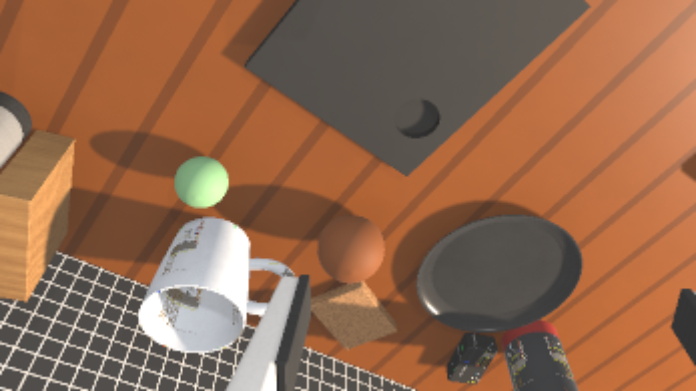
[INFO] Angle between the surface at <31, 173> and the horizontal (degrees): 90
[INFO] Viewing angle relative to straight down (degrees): 39
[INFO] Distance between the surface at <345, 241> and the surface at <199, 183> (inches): 5
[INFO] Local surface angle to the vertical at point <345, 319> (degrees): 90
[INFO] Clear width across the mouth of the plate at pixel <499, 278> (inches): 6
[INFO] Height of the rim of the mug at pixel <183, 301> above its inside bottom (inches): 3
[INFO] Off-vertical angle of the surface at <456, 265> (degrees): 90
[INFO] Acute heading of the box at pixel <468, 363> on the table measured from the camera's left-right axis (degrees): 76
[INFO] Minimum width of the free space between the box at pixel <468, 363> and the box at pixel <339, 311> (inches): 3
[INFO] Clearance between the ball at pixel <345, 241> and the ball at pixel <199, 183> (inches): 3
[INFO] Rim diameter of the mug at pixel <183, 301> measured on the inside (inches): 3
